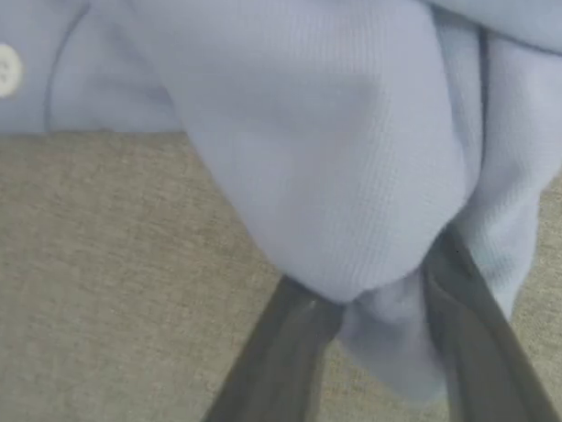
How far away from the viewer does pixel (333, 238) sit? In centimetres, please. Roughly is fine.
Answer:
Roughly 7 centimetres from the viewpoint.
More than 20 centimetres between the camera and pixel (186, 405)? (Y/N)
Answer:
N.
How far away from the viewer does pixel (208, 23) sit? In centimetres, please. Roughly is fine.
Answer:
About 8 centimetres.
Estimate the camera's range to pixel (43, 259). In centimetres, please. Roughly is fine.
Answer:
Its depth is about 15 centimetres.
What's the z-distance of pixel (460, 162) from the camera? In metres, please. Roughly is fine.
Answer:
Approximately 0.08 metres.
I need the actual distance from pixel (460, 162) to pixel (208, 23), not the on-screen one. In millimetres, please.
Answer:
That's roughly 51 millimetres.
